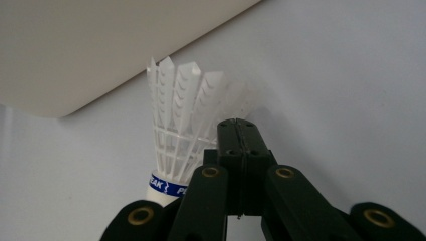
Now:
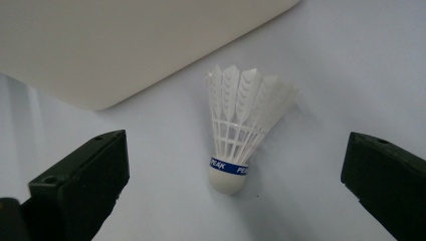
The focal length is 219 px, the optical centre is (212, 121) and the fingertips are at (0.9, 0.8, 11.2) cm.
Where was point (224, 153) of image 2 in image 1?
[163, 169]
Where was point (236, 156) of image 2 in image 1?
[177, 173]
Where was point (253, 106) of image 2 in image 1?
[193, 111]
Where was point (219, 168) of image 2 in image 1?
[156, 187]
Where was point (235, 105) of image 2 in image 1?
[171, 109]
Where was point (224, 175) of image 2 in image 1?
[161, 196]
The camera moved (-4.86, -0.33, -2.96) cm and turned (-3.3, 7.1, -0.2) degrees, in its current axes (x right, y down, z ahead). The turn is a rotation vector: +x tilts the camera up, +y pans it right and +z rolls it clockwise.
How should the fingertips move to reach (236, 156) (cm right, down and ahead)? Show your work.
Same point in image 1: (177, 173)
Lens distortion: small
Without the rotation = (177, 173) rotated by (3.3, -7.1, 0.2) degrees = (149, 161)
Shift in x = 149 - 236 = -87 px
Pixels from centre = 149 - 212 = -63 px
Depth = (focal length × move right - pixels from centre × move ahead) / shift = (219 × (-4.86) - (-63) × (-2.96)) / (-87) = (-1064.34 - 186.48) / (-87) = -1250.82 / (-87) = 14.4 cm
Right of the camera = (x - centre x) × depth / focal length = (236 - 212) × 14.4 / 219 = 1.6 cm
Down from the camera = (y - centre y) × depth / focal length = (156 - 121) × 14.4 / 219 = 2.3 cm
From the fingertips = (right, down, depth) - fingertips = (1.6, 2.3, 14.4) - (0.9, 0.8, 11.2) = (0.7, 1.5, 3.2) cm
Between the fingers? no
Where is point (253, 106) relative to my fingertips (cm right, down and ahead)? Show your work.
Same point in image 1: (193, 111)
Lens distortion: small
Without the rotation = (193, 111) rotated by (3.3, -7.1, 0.2) degrees = (165, 98)
Shift in x = 165 - 253 = -88 px
Pixels from centre = 165 - 212 = -47 px
Depth = (focal length × move right - pixels from centre × move ahead) / shift = (219 × (-4.86) - (-47) × (-2.96)) / (-88) = (-1064.34 - 139.12) / (-88) = -1203.46 / (-88) = 13.7 cm
Right of the camera = (x - centre x) × depth / focal length = (253 - 212) × 13.7 / 219 = 2.6 cm
Down from the camera = (y - centre y) × depth / focal length = (106 - 121) × 13.7 / 219 = -0.9 cm
From the fingertips = (right, down, depth) - fingertips = (2.6, -0.9, 13.7) - (0.9, 0.8, 11.2) = (1.7, -1.7, 2.5) cm
Between the fingers? no
